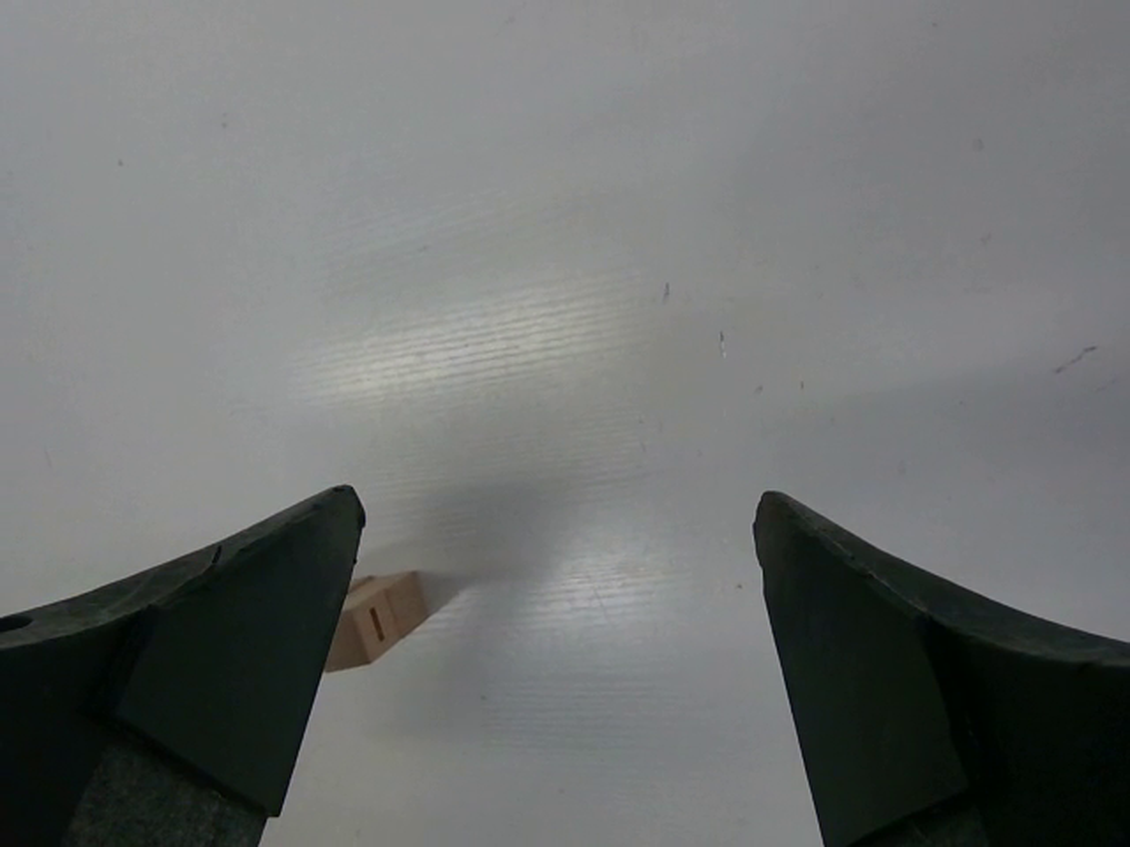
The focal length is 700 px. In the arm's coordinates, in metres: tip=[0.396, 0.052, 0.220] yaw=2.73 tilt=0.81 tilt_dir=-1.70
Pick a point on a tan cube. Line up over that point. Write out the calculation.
Tan cube: pixel (385, 607)
Spot straight below the gripper: (693, 415)
Gap right in the image ≈ -0.157 m
Gap up in the image ≈ -0.103 m
Image right, in the arm's axes = (cos(yaw), sin(yaw)) = (cos(2.73), sin(2.73)) = (-0.916, 0.400)
Image up, in the arm's axes = (-sin(yaw), cos(yaw)) = (-0.400, -0.916)
Move = gap right · image right + gap up · image up = -0.157 · (-0.916, 0.400) + (-0.103) · (-0.400, -0.916) = (0.185, 0.032) m
Target = tip + move = (0.396, 0.052) + (0.185, 0.032) = (0.581, 0.084) m
Length of the move = √(0.185² + 0.032²) = 0.188 m
Lined up before the move (within 0.02 m)? 0.188 ≥ 0.02, so no
